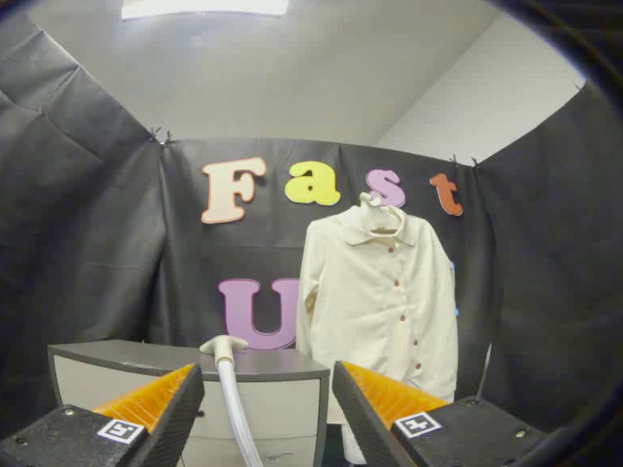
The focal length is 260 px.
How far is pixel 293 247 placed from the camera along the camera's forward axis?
0.999m

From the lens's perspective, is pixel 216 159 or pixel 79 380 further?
pixel 216 159

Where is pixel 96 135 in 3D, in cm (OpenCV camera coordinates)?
(-73.3, -43.4, 63.7)

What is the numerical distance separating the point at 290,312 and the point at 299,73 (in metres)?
1.841

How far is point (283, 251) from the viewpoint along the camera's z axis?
3.234ft

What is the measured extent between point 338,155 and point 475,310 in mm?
1113

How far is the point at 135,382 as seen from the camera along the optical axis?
285 millimetres

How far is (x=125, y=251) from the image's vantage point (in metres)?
0.699

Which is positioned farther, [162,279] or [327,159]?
[327,159]

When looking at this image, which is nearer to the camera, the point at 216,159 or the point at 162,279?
the point at 162,279

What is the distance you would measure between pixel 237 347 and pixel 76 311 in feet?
1.598

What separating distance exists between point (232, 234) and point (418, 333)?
2.446ft

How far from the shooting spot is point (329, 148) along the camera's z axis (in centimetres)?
126.7

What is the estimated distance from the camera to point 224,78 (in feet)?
5.139

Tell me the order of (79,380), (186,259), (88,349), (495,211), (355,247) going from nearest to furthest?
(79,380) → (88,349) → (355,247) → (186,259) → (495,211)

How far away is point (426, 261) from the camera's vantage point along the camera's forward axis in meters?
0.662

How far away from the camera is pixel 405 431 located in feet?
0.201

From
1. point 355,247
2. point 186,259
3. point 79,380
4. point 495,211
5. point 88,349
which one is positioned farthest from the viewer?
point 495,211

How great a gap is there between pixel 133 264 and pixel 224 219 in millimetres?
399

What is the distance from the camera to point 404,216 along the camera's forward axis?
711mm

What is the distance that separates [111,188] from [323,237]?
2.484ft

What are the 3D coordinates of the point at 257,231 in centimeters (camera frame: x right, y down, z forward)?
(-20.5, -1.2, 99.3)

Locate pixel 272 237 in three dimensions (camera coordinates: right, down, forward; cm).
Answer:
(-14.9, 1.7, 99.8)
